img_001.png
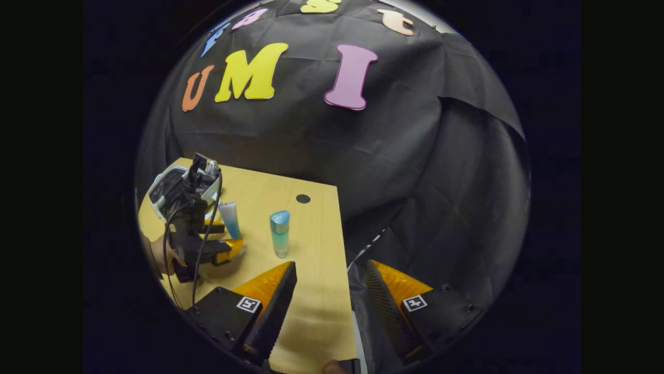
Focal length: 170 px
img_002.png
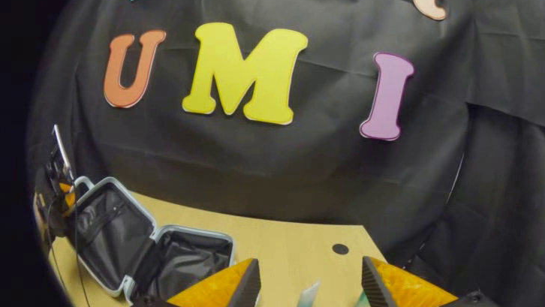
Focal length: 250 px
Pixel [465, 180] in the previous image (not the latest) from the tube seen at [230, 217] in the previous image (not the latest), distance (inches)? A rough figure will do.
33

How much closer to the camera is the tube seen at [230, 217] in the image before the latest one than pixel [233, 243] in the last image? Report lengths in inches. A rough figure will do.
9

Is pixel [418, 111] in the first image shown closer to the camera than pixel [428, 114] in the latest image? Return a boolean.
true

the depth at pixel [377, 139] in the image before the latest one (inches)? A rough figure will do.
27

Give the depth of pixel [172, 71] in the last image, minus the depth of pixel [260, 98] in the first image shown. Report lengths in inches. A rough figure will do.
8

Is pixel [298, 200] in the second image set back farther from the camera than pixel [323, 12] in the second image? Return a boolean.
true

